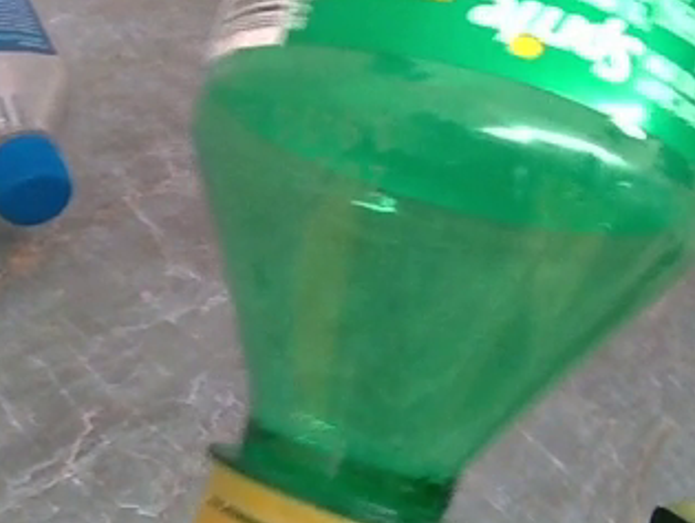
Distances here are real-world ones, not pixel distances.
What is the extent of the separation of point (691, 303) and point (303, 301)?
46.3 centimetres

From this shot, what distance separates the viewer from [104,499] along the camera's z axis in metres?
0.276

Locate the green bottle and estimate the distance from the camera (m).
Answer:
[475, 144], 0.089 m

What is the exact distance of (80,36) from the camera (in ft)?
1.415

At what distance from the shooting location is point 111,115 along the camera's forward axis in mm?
401

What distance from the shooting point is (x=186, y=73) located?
17.71 inches

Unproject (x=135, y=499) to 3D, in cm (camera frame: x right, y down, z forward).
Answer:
(-7.0, 7.9, 28.2)

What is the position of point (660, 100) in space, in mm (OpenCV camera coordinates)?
(32, -17, 95)

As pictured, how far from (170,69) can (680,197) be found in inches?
15.11

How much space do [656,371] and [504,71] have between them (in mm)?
402

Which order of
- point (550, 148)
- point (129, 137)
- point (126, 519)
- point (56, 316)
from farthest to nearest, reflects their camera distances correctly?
point (129, 137), point (56, 316), point (126, 519), point (550, 148)

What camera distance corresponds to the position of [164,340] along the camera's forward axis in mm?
330

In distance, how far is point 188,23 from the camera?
48.4 centimetres

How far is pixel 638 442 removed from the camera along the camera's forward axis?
1.375 ft

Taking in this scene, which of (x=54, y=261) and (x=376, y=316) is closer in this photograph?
(x=376, y=316)

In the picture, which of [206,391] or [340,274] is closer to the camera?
[340,274]

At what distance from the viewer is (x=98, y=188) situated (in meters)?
0.366

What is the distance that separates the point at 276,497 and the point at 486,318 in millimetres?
30
